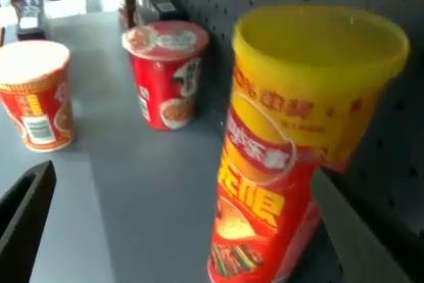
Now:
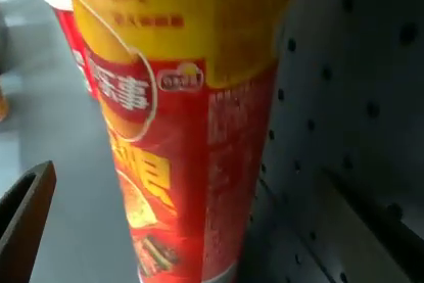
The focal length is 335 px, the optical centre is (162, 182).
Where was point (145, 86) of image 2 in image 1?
[287, 157]
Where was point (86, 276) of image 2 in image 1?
[163, 275]
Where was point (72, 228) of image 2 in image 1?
[146, 236]
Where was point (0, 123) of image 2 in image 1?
[70, 143]
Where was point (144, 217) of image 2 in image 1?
[242, 231]
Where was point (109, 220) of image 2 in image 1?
[176, 231]
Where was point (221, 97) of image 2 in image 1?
[326, 164]
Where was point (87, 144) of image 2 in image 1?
[148, 166]
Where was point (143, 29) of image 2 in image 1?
[299, 130]
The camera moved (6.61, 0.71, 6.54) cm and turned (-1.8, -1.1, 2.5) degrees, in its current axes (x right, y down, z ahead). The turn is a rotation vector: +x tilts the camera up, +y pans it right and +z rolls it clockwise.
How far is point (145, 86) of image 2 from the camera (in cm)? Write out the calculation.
Same point in image 1: (287, 157)
Lens distortion: small
Without the rotation = (287, 157) rotated by (1.8, 1.1, -2.5) degrees = (293, 141)
Shift in x = 293 - 145 = 148 px
Pixels from centre = 293 - 162 = 131 px
Depth = (focal length * move right - pixels from centre * move ahead) / shift = (335 * 6.61 - 131 * 6.54) / 148 = (2214.35 - 856.74) / 148 = 1357.61 / 148 = 9.2 cm
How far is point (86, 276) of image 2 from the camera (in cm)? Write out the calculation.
Same point in image 1: (163, 275)
Lens distortion: small
Without the rotation = (163, 275) rotated by (1.8, 1.1, -2.5) degrees = (173, 264)
Shift in x = 173 - 86 = 87 px
Pixels from centre = 173 - 162 = 11 px
Depth = (focal length * move right - pixels from centre * move ahead) / shift = (335 * 6.61 - 11 * 6.54) / 87 = (2214.35 - 71.94) / 87 = 2142.41 / 87 = 24.6 cm
